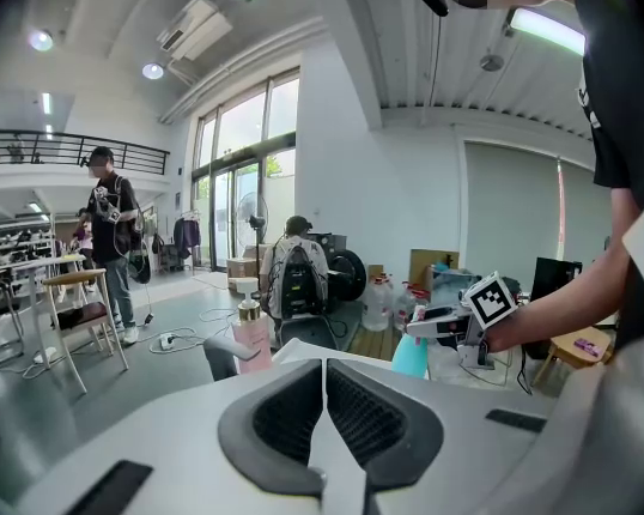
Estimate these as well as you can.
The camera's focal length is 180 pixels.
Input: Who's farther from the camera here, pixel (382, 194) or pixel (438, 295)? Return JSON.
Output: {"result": "pixel (382, 194)"}
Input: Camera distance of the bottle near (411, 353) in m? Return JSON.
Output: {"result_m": 0.33}
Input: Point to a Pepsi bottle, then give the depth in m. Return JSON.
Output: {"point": null, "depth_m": null}
